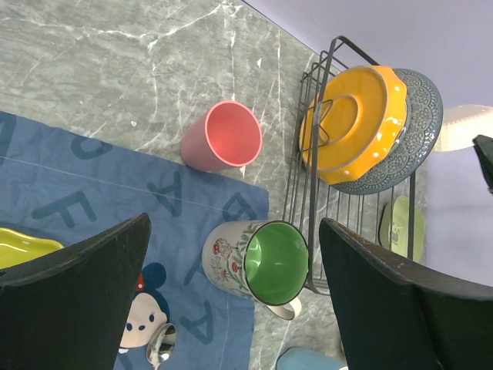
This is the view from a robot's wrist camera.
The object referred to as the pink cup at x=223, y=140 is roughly 10.6 cm long.
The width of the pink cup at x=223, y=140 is 7.5 cm.
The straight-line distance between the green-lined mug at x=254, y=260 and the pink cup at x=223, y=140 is 18.2 cm.
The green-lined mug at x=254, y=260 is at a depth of 45.1 cm.
